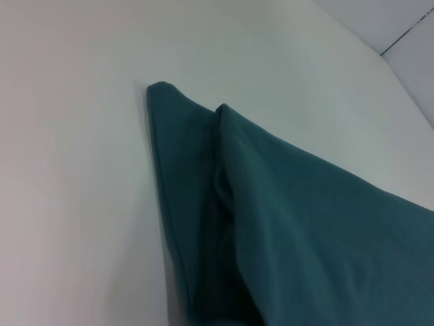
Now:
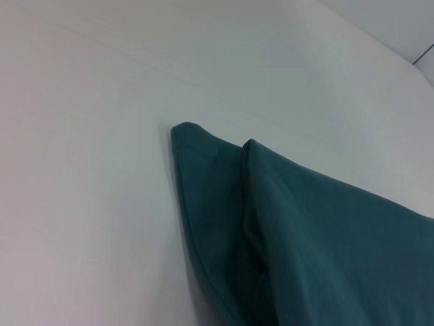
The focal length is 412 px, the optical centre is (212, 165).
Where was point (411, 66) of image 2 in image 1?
[378, 57]
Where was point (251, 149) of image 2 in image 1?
[224, 112]
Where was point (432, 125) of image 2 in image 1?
[394, 113]
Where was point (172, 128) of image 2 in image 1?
[148, 87]
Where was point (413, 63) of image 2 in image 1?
[380, 54]
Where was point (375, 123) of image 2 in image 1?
[341, 105]
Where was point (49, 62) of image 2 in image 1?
[25, 10]
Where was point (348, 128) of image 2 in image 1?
[317, 107]
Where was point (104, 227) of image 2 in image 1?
[79, 172]
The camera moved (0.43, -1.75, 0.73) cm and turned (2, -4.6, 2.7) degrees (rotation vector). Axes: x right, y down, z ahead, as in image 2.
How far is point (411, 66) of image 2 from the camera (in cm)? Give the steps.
Match in image 1: (378, 57)
Lens distortion: small
Corrected for the turn = (378, 57) rotated by (-2, 4.6, -2.7) degrees = (411, 60)
Disparity in y = 60 - 66 = -6 px, too small to triangulate
Depth by eye ≈ 110.1 cm
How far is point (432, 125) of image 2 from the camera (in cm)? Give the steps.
Match in image 1: (394, 113)
Lens distortion: small
Corrected for the turn = (394, 113) rotated by (-2, 4.6, -2.7) degrees = (432, 116)
Disparity in y = 116 - 125 = -9 px, too small to triangulate
Depth by eye ≈ 79.3 cm
